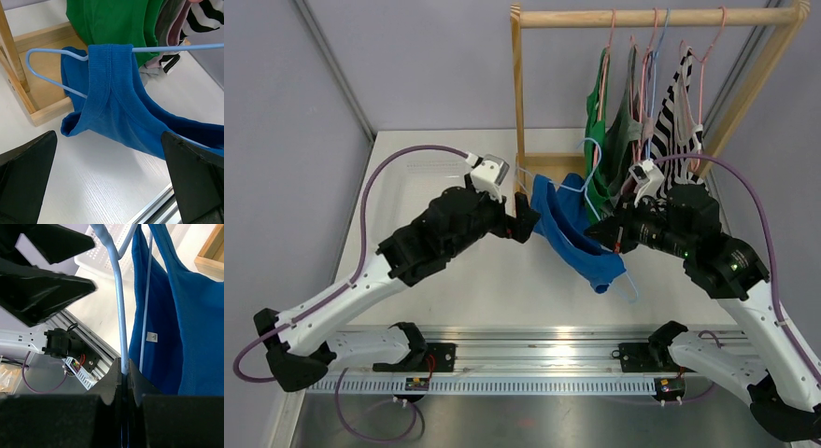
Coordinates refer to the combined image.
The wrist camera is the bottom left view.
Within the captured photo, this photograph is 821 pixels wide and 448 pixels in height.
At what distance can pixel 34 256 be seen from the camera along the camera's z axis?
721mm

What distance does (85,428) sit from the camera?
31 millimetres

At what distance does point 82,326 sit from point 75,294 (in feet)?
1.649

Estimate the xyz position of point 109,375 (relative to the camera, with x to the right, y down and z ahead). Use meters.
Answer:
(-0.001, 0.022, 0.104)

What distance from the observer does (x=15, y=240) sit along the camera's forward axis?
23.3 cm

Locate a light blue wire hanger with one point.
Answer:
(119, 317)

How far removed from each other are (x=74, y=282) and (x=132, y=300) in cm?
40.3

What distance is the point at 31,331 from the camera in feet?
1.801

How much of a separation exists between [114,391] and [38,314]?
0.163 metres

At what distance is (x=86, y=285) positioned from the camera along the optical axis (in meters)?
0.197

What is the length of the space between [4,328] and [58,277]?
0.704m

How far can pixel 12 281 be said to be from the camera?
17.9 cm

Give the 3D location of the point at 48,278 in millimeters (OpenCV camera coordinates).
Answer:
(-62, -56, 183)

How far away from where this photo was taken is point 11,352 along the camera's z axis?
84.5 centimetres

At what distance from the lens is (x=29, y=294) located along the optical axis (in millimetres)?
194

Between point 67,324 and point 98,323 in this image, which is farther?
point 67,324

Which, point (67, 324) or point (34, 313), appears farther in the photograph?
point (67, 324)

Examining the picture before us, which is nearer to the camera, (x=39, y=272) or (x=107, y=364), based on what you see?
(x=39, y=272)
